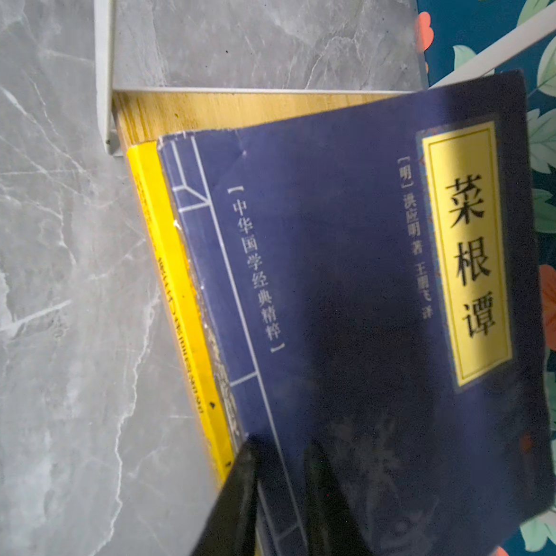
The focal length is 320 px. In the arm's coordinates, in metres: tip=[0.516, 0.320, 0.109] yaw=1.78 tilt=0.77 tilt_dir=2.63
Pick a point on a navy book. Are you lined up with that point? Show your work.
Navy book: pixel (345, 275)
Where the gripper would land if lowered vertically: (271, 454)
Offset right in the image ≈ 0.023 m
Offset up in the image ≈ 0.050 m
Image right, in the arm's axes = (cos(yaw), sin(yaw)) = (cos(1.78), sin(1.78)) = (-0.208, 0.978)
Image up, in the arm's axes = (-sin(yaw), cos(yaw)) = (-0.978, -0.208)
Move = offset right * image right + offset up * image up = 0.023 * (-0.208, 0.978) + 0.050 * (-0.978, -0.208) = (-0.054, 0.012) m
Target = tip + move = (0.516, 0.320) + (-0.054, 0.012) = (0.462, 0.332) m
Distance to move = sqrt((-0.054)^2 + 0.012^2) = 0.055 m
Lined up (within 0.02 m)? 0.055 >= 0.02, so no
